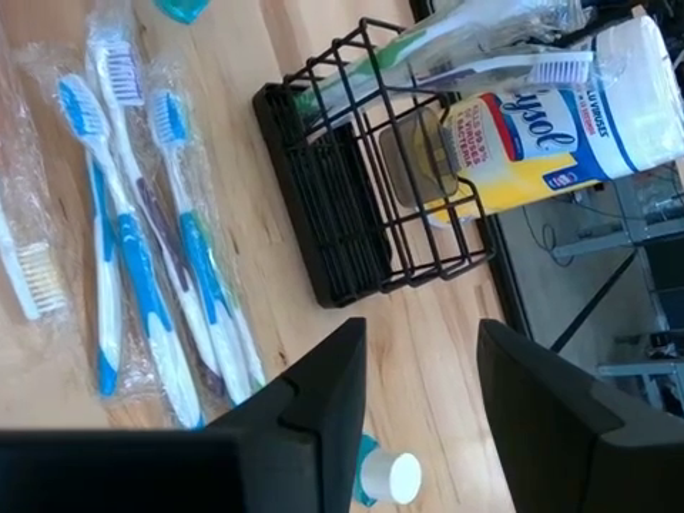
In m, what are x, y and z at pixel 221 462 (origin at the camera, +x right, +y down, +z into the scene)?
(-0.009, 0.016, 0.036)

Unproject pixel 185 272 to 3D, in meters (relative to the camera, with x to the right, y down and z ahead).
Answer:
(-0.079, 0.008, 0.242)

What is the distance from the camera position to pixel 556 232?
3.142 metres

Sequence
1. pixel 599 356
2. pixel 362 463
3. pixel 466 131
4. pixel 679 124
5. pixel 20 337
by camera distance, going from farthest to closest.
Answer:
1. pixel 599 356
2. pixel 466 131
3. pixel 679 124
4. pixel 362 463
5. pixel 20 337

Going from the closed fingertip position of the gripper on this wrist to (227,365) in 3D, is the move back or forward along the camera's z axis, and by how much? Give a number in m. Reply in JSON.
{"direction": "forward", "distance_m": 0.140}

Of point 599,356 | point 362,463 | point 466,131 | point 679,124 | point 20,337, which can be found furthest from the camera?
point 599,356

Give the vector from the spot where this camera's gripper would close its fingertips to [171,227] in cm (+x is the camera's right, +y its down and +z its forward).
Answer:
(-10.5, -3.4, 13.4)

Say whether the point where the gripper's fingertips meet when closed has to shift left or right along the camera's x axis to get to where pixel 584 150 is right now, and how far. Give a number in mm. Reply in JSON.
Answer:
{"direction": "right", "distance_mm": 153}

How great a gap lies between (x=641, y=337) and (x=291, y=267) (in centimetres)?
407.1

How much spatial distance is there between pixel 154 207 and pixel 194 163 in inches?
1.35

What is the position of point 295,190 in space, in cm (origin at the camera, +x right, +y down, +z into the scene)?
(-3.0, -4.4, 31.1)

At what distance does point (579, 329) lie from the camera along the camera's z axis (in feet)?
10.125

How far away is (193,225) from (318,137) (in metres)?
0.122

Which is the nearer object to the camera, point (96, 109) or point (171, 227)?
point (96, 109)

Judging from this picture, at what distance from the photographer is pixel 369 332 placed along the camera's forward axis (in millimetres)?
351

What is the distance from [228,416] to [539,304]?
293.6 cm

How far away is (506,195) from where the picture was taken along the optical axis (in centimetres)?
36.9

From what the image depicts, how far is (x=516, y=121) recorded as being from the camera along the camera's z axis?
1.102ft

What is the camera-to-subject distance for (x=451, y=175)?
30.1 cm

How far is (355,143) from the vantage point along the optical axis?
1.156ft

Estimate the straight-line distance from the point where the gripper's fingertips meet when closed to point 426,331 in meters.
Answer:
0.302

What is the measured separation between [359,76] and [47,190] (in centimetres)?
16.5

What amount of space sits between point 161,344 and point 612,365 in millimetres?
3801

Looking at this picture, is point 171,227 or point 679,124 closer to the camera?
point 171,227

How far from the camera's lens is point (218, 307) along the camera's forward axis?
248 millimetres

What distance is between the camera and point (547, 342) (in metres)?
2.690

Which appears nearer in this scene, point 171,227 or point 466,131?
point 171,227
